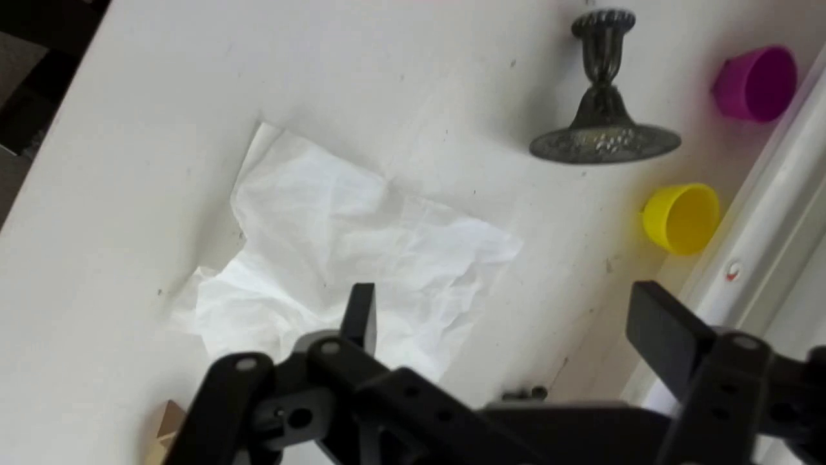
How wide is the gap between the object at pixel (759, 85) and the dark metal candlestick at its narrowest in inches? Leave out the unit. 3.5
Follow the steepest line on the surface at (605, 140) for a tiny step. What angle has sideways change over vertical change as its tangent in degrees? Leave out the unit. 41
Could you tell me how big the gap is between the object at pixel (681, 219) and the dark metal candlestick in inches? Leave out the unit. 2.0
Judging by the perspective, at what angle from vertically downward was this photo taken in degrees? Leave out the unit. 24
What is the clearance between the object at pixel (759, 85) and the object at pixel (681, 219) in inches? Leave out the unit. 2.4
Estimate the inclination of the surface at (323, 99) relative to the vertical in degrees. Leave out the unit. 90
